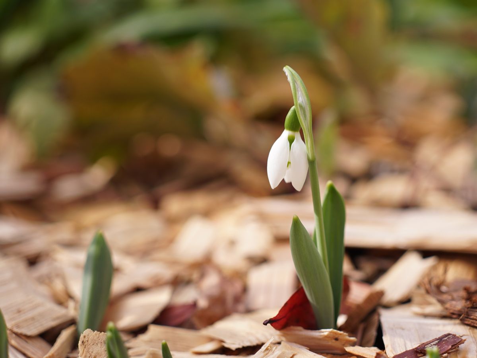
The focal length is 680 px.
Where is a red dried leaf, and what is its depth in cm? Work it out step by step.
Position in the image: (299, 310)
Edge pixels: (265, 325), (349, 286)
Size in pixels = sqrt((349 - 265)**2 + (325 - 286)**2) = 93 px
Physical size ~ 3.4 cm
Depth = focal length * physical size / size in pixels = 680 * 3.4 / 93 = 24.9 cm
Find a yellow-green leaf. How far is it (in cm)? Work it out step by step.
Position in the image: (312, 274)
Edge pixels: (293, 216), (329, 327)
Size in pixels = sqrt((329 - 293)**2 + (327 - 216)**2) = 117 px
Physical size ~ 4.0 cm
Depth = focal length * physical size / size in pixels = 680 * 4.0 / 117 = 23.2 cm
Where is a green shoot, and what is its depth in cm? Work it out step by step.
Position in the image: (95, 285)
Edge pixels: (89, 327), (101, 233)
Size in pixels = sqrt((101 - 89)**2 + (327 - 233)**2) = 95 px
Physical size ~ 3.5 cm
Depth = focal length * physical size / size in pixels = 680 * 3.5 / 95 = 25.1 cm
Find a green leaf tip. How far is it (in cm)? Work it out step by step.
Position in the image: (334, 240)
Edge pixels: (331, 181), (337, 317)
Size in pixels = sqrt((337 - 331)**2 + (317 - 181)**2) = 136 px
Physical size ~ 4.9 cm
Depth = focal length * physical size / size in pixels = 680 * 4.9 / 136 = 24.5 cm
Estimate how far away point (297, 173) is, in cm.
22.1
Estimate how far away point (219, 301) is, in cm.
28.6
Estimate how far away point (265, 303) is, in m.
0.29
